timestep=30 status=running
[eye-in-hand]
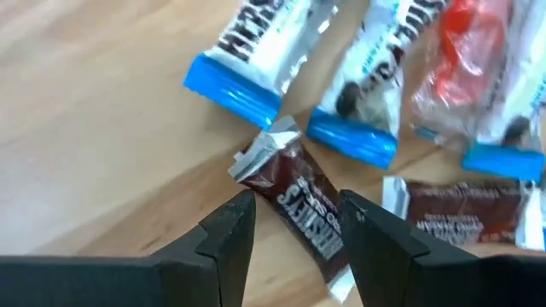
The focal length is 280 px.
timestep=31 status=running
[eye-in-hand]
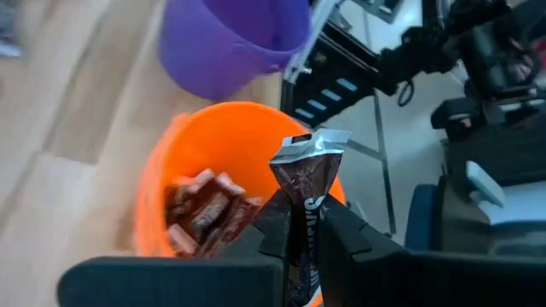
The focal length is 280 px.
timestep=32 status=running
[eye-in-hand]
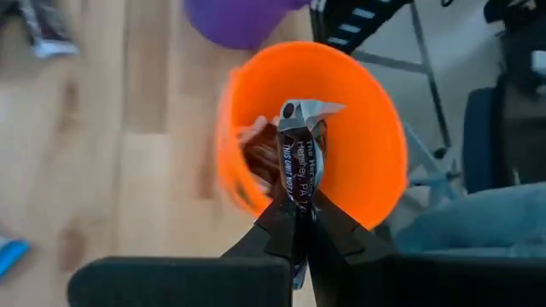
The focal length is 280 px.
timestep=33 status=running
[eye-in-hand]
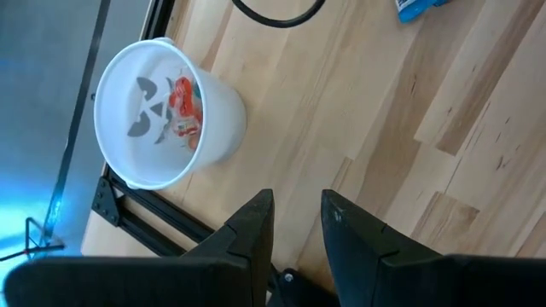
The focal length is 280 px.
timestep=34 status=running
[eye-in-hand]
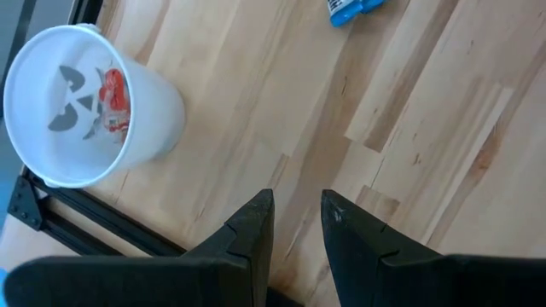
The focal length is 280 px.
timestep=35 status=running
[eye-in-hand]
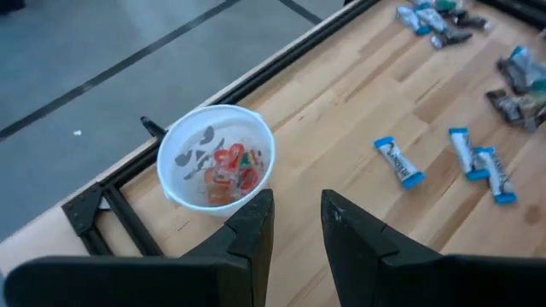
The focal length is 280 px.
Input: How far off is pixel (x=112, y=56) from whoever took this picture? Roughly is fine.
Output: Roughly 180 cm.
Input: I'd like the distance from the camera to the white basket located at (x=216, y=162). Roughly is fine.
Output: The depth is 42 cm.
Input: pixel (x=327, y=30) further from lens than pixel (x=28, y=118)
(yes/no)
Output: No.
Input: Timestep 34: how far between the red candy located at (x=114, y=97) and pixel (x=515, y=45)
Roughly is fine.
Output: Best guess: 42 cm.
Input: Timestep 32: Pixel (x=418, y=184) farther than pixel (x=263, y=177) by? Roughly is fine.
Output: Depth difference is 115 cm.
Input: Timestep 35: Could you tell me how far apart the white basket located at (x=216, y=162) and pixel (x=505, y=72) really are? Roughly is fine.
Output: Somewhere around 58 cm.
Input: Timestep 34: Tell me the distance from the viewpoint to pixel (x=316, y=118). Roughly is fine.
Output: I'd say 32 cm.
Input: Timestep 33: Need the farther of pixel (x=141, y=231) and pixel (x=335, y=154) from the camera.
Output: The more distant is pixel (x=141, y=231).
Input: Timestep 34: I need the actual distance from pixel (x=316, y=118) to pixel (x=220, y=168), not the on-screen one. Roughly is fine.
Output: Approximately 14 cm.
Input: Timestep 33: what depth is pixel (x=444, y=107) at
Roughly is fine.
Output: Its depth is about 28 cm.
